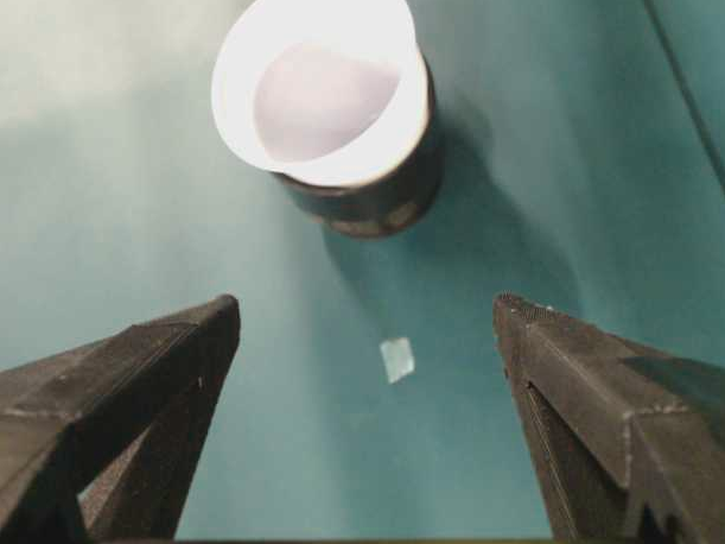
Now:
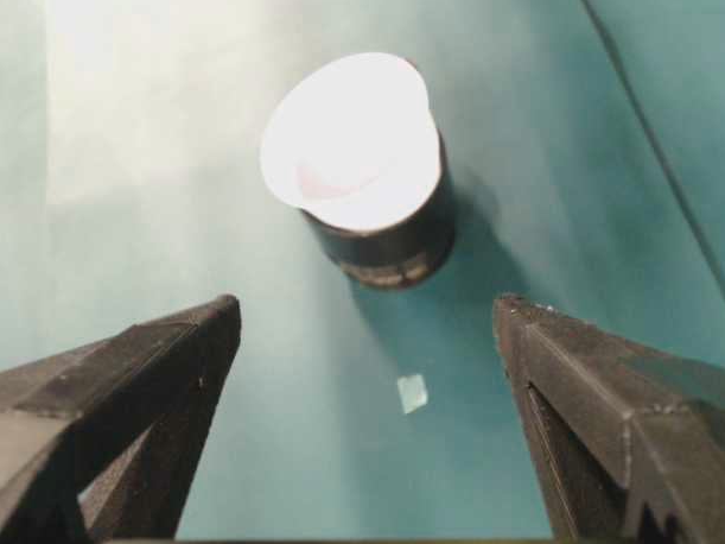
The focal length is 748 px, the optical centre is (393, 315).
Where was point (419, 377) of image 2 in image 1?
[404, 340]
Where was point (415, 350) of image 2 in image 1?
[401, 310]
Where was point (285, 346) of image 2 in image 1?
[252, 305]
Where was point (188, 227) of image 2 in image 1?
[131, 161]
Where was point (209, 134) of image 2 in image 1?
[148, 43]
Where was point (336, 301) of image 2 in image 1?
[308, 251]
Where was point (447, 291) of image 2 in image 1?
[435, 240]
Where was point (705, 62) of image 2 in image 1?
out of view
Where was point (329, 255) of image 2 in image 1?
[299, 205]
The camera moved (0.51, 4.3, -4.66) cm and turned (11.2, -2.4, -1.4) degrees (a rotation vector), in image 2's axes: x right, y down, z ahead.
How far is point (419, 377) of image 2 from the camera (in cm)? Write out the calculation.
Match in image 1: (404, 340)
Lens distortion: small
Corrected for the turn = (404, 340) rotated by (-11.2, 2.4, 1.4) degrees = (434, 490)
Disparity in y = 490 - 377 = 113 px
Pixels from centre = 490 - 315 = 175 px
Depth = (focal length * move down - pixels from centre * move ahead) / disparity = (748 * 4.3 - 175 * (-4.66)) / 113 = (3216.4 - (-815.5)) / 113 = 4031.9 / 113 = 35.7 cm
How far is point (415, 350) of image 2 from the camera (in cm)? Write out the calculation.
Match in image 1: (401, 310)
Lens distortion: small
Corrected for the turn = (401, 310) rotated by (-11.2, 2.4, 1.4) degrees = (431, 459)
Disparity in y = 459 - 350 = 109 px
Pixels from centre = 459 - 315 = 144 px
Depth = (focal length * move down - pixels from centre * move ahead) / disparity = (748 * 4.3 - 144 * (-4.66)) / 109 = (3216.4 - (-671.04)) / 109 = 3887.44 / 109 = 35.7 cm
